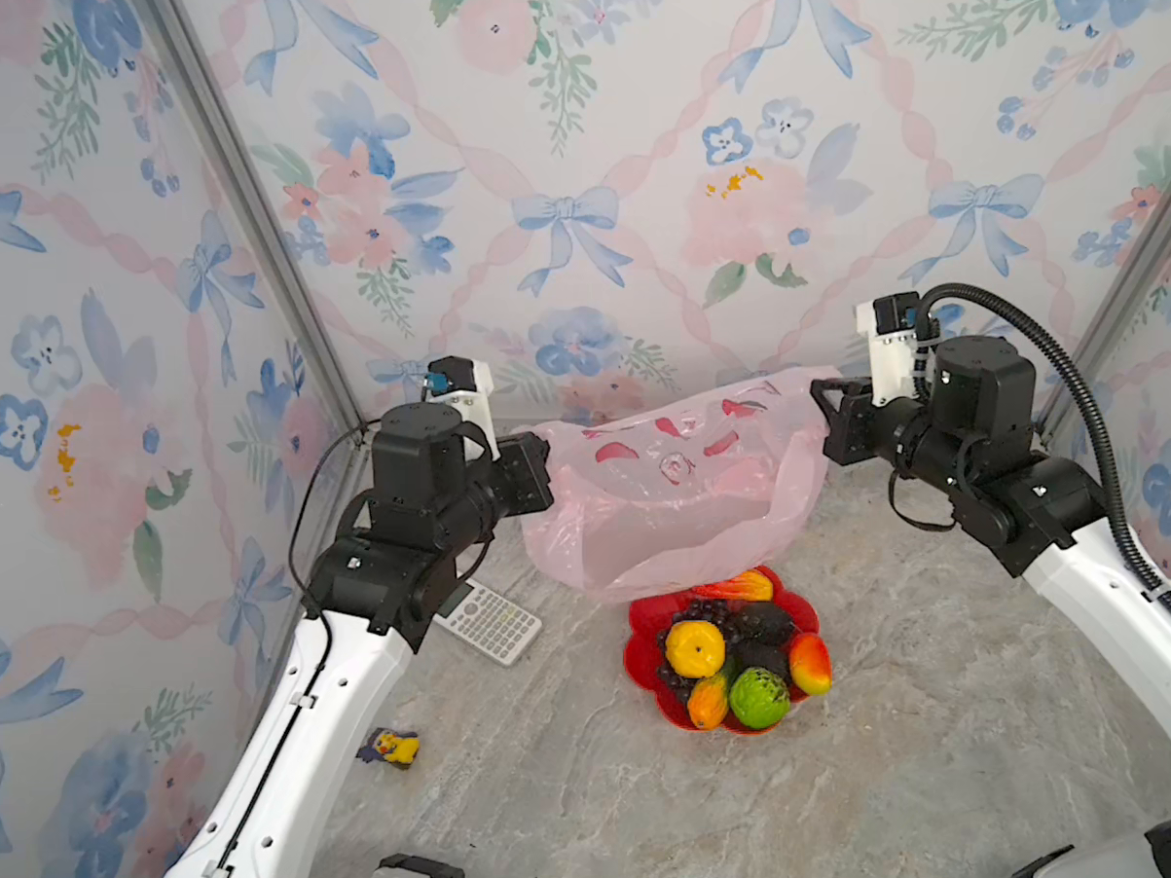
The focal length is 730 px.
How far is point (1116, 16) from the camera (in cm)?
82.1
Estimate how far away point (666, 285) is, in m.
1.09
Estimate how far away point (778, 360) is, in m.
1.20
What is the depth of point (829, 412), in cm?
70.6
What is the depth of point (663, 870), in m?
0.80
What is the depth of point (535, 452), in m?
0.63
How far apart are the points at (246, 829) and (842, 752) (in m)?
0.68
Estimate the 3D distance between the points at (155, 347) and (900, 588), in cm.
97.1
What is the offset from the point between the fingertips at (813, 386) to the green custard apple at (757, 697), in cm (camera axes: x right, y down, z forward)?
-4.3, 33.9, 9.8
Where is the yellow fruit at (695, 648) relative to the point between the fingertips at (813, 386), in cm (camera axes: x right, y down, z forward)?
-11.2, 29.1, 13.5
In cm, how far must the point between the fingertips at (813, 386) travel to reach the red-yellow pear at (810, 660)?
34.3
